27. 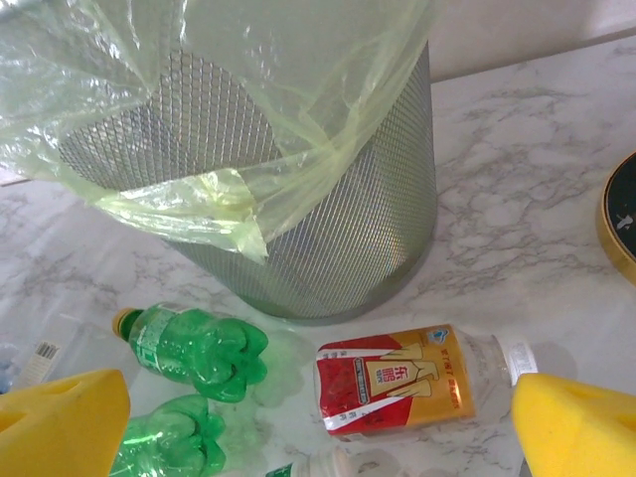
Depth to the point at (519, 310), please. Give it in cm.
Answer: 28.4cm
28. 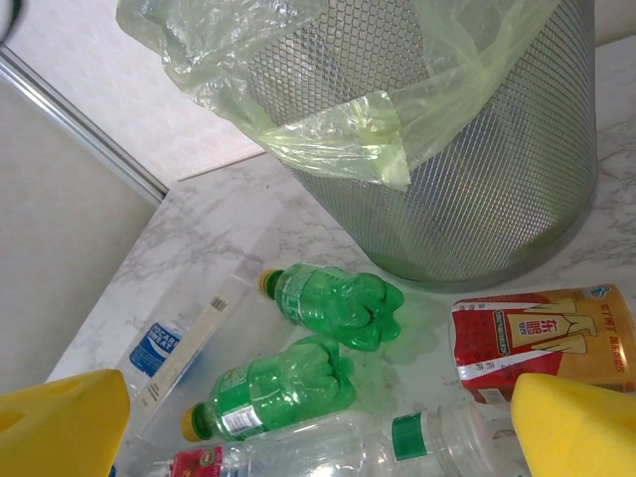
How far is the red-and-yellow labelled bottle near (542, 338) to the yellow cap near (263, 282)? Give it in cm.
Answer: 26.4cm
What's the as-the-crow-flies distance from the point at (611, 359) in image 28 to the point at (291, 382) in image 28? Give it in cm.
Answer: 19.8cm
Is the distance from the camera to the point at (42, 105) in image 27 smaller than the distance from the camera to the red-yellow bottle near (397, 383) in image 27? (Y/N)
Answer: Y
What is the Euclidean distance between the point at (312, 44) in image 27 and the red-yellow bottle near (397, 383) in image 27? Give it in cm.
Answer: 18.9cm
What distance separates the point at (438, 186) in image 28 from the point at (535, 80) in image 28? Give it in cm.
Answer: 6.8cm
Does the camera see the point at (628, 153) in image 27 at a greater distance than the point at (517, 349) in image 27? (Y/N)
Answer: Y
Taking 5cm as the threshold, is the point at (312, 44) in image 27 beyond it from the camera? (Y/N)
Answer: Y
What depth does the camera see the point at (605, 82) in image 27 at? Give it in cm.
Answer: 37.0cm
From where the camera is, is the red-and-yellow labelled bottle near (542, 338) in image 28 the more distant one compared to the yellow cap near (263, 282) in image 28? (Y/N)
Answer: N
